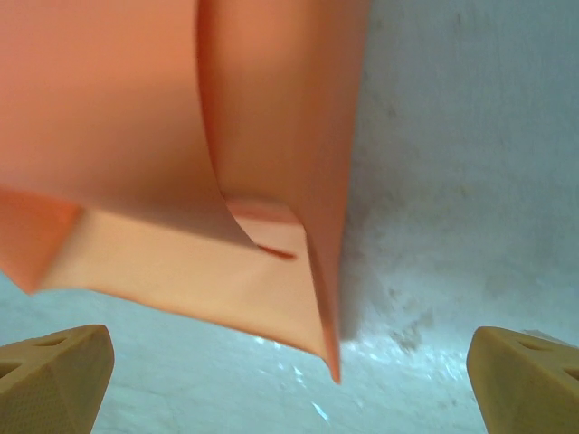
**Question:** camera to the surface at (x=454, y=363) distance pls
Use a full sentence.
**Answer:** The surface at (x=454, y=363) appears at a camera distance of 0.132 m.

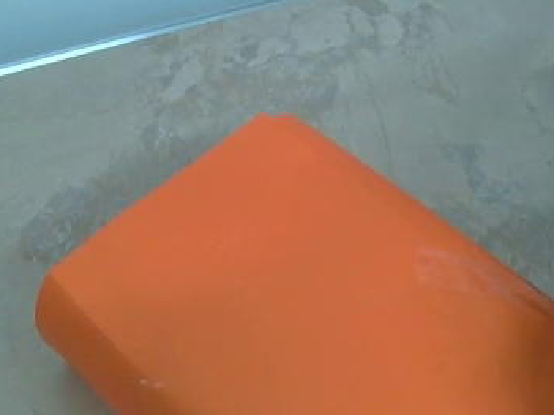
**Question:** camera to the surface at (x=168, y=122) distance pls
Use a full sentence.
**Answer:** The surface at (x=168, y=122) appears at a camera distance of 0.405 m.

